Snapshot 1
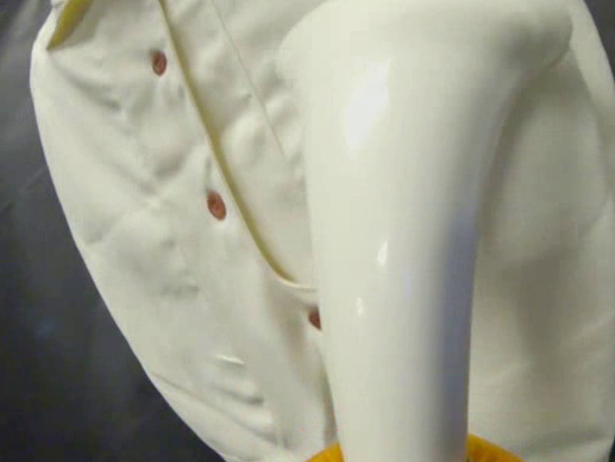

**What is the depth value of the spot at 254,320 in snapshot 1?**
216 mm

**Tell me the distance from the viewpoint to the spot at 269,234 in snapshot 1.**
192 mm

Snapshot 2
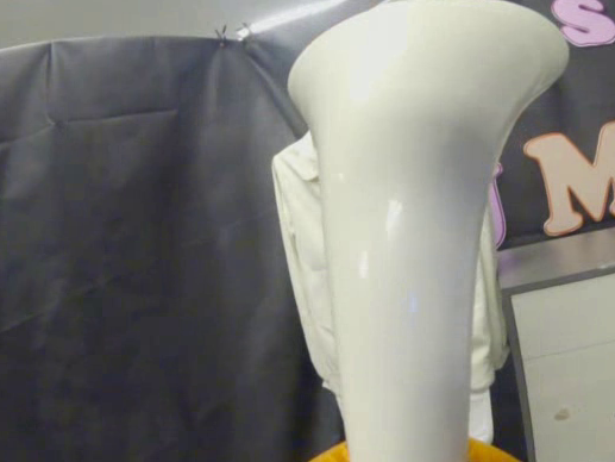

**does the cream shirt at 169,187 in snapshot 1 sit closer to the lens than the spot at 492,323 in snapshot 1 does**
no

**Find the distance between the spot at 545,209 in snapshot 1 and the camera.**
127 mm

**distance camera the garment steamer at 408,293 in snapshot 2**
80 mm

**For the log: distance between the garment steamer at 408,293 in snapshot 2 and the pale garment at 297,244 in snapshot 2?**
731 mm

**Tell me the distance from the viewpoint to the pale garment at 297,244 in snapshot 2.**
809 mm

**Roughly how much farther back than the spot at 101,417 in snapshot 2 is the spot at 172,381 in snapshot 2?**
142 mm

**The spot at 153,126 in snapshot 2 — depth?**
886 mm

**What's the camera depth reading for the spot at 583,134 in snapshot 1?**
118 mm

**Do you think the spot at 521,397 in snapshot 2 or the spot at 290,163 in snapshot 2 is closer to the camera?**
the spot at 521,397 in snapshot 2

